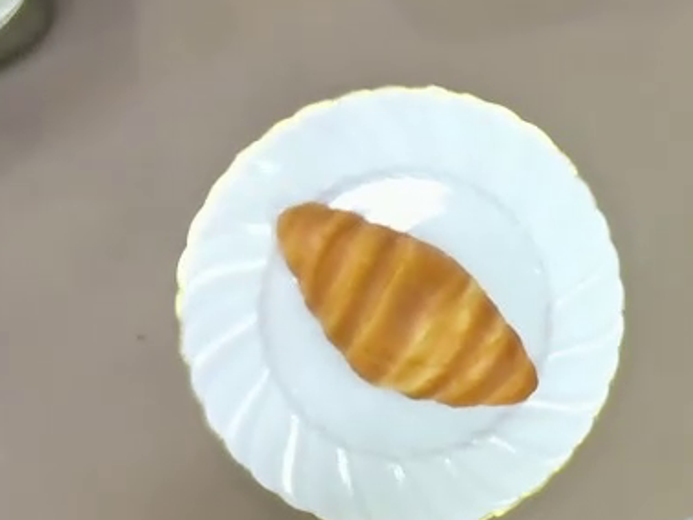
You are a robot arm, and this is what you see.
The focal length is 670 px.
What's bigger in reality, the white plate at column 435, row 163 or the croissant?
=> white plate
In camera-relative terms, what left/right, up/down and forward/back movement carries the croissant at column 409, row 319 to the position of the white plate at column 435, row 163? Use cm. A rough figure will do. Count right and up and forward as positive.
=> (1, 8, 3)
